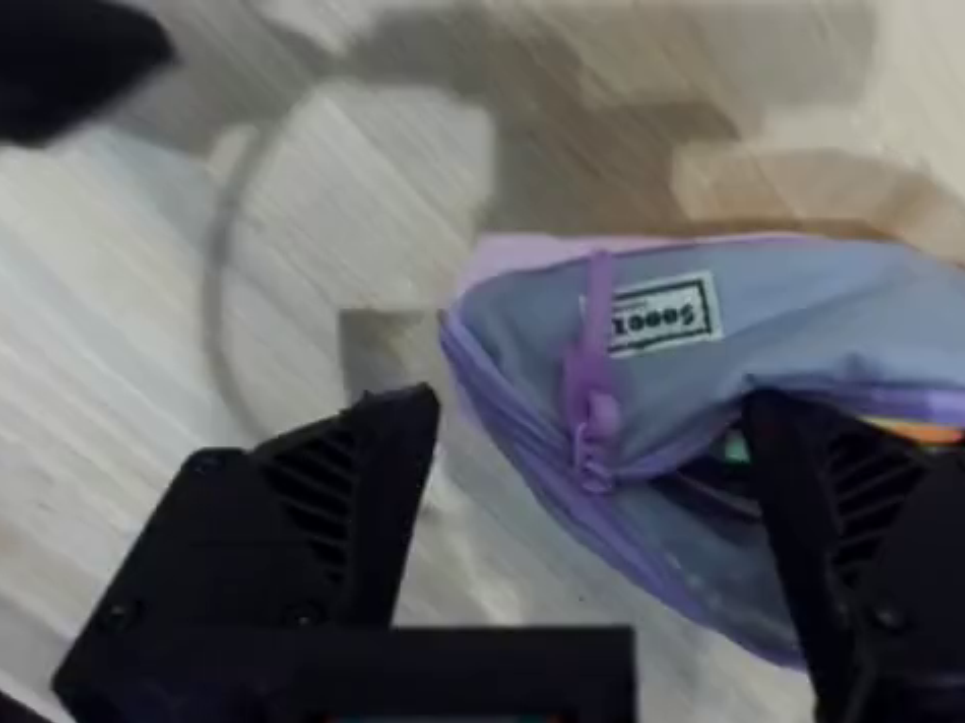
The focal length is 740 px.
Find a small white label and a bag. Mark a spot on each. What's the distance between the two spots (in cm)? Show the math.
Small white label: pixel (667, 307), depth: about 20.8 cm
Bag: pixel (612, 336), depth: about 20.7 cm
Difference in the image plane: about 1.7 cm
Depth difference = 20.8 - 20.7 = 0.1 cm
Total distance = sqrt(difference in the image plane^2 + depth difference^2) = sqrt(1.7^2 + 0.1^2) = 1.7 cm
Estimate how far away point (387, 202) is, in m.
0.244
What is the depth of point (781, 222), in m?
0.257
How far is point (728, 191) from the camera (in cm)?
25.2
